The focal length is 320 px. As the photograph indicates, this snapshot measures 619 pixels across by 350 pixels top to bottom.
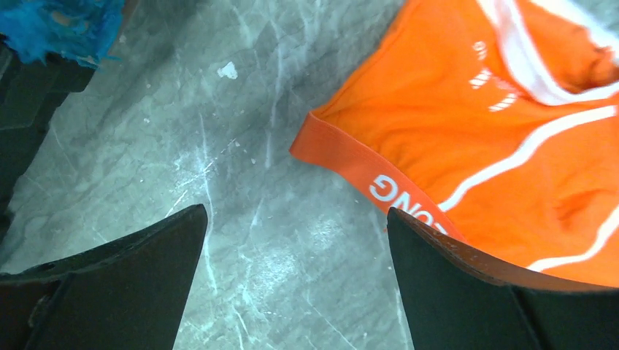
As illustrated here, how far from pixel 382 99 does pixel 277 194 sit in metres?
0.097

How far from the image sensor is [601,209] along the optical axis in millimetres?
253

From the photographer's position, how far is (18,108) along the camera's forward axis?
112mm

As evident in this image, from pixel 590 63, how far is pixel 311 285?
26.6cm

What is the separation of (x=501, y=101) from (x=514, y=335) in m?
0.203

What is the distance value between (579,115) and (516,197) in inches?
3.05

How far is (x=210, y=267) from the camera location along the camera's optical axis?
0.233 meters

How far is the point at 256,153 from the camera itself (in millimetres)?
221

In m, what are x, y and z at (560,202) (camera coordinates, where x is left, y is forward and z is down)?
(-0.199, 0.247, 0.020)

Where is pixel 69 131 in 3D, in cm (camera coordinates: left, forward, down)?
(15.5, 20.2, -2.9)

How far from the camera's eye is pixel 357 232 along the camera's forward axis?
24.3 centimetres

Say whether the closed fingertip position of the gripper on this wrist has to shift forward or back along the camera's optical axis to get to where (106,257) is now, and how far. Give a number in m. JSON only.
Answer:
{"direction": "back", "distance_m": 0.066}

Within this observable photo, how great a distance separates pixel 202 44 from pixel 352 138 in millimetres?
115

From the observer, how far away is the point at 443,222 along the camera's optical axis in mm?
237

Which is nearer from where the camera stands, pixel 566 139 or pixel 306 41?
pixel 306 41

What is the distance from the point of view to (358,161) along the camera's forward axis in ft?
0.713

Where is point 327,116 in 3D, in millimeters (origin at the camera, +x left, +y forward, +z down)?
(-12, 203, -39)

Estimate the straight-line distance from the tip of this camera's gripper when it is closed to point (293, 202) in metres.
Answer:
0.082

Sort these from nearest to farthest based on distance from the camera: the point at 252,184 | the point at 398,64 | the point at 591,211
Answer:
the point at 398,64, the point at 252,184, the point at 591,211

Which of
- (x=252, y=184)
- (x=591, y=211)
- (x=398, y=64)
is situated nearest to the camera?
(x=398, y=64)

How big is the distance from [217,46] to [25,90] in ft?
0.379

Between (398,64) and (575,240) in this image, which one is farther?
(575,240)

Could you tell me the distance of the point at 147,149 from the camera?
0.211 m

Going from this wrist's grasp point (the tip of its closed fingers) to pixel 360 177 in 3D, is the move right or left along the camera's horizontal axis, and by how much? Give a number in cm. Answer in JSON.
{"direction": "right", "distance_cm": 4.3}

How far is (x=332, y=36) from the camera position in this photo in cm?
21.2

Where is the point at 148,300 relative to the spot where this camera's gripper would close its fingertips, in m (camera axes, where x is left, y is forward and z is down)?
(0.043, -0.054, 0.020)
